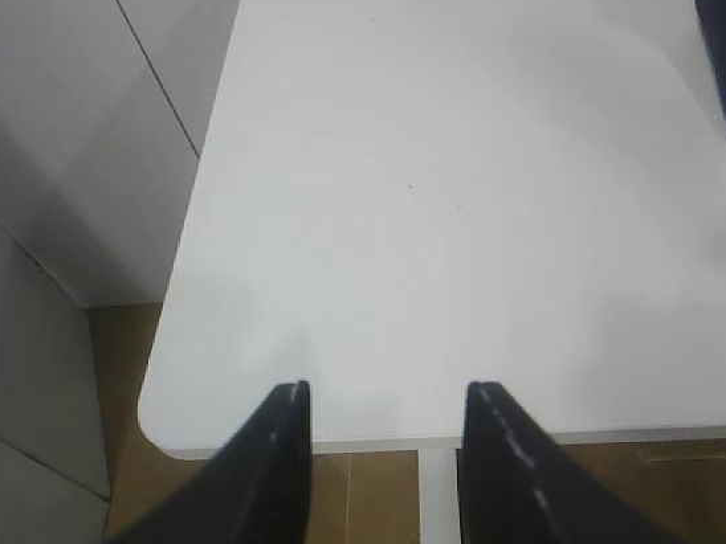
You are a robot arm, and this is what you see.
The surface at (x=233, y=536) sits 7.2 centimetres from the camera.
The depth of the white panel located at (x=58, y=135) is 97.5 centimetres.
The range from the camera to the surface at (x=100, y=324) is 145.0 centimetres.
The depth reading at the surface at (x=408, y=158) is 46.2 centimetres.
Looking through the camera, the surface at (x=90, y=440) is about 126.9 centimetres away.
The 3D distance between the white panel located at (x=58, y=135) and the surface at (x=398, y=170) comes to 71.3 centimetres.
